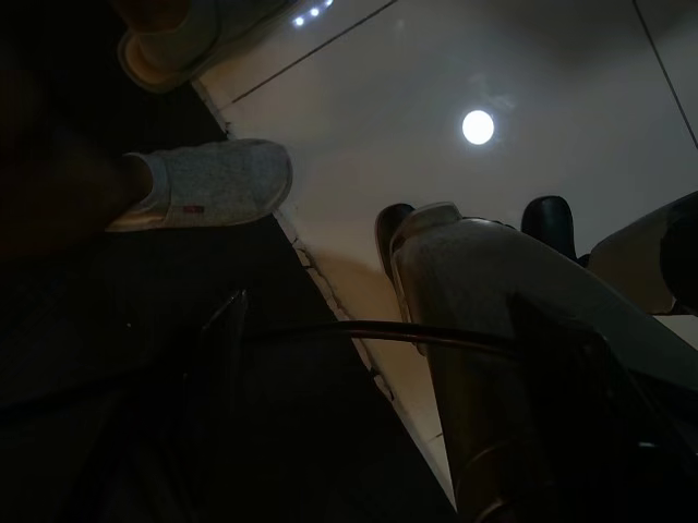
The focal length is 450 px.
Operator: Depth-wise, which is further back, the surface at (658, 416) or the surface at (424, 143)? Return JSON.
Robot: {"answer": "surface at (424, 143)"}
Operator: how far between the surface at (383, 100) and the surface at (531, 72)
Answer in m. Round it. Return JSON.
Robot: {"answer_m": 0.21}
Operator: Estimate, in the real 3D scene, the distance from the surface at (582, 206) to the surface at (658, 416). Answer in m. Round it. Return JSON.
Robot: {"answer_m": 0.61}
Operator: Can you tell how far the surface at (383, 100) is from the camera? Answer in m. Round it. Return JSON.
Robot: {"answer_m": 0.59}
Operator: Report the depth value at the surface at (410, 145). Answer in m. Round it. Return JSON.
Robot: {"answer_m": 0.59}
